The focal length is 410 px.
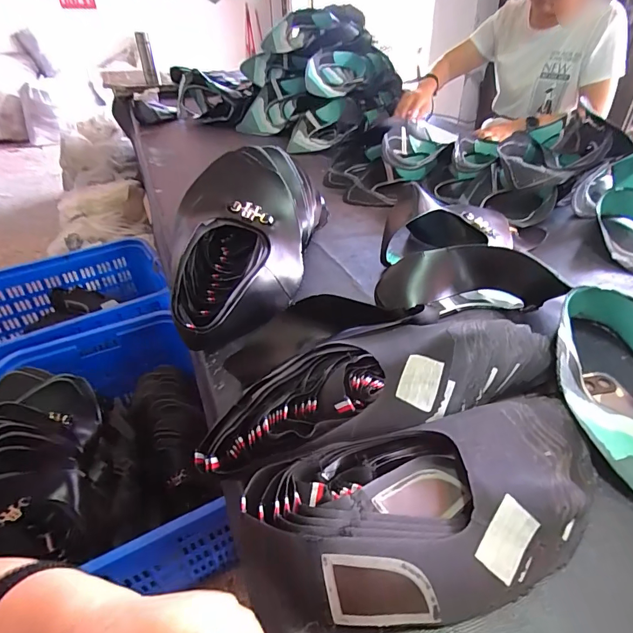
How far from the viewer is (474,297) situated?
55.7 cm

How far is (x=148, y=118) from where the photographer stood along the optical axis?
146.6 centimetres

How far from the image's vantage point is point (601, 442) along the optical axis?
34.9 cm

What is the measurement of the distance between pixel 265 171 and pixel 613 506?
0.549 meters

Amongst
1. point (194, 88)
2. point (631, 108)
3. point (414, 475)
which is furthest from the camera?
point (631, 108)

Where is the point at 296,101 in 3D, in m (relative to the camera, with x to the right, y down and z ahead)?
(-0.061, -0.702, 1.353)

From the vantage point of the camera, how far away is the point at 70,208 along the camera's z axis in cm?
228.5

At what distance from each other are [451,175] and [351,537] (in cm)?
87.7

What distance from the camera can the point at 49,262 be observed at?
152.3 cm

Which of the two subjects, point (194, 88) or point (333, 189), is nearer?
point (333, 189)

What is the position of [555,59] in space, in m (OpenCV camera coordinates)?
(0.685, -0.737, 1.139)

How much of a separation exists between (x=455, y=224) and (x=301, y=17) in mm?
1076

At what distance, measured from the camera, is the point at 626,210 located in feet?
2.453

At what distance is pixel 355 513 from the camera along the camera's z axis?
26.9 centimetres

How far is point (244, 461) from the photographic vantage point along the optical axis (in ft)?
1.052

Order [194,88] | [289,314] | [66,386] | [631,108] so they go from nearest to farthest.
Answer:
[289,314] < [66,386] < [194,88] < [631,108]

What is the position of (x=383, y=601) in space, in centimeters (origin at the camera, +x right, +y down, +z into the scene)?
(4.3, 18.3, 25.9)

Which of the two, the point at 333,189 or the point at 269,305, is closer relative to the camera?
the point at 269,305

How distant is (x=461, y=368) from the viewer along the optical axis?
351 mm

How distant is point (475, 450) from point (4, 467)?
72.8 centimetres

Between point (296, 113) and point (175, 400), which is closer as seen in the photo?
point (175, 400)

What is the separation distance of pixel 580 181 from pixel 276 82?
99.0 cm

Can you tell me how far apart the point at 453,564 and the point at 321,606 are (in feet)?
0.301
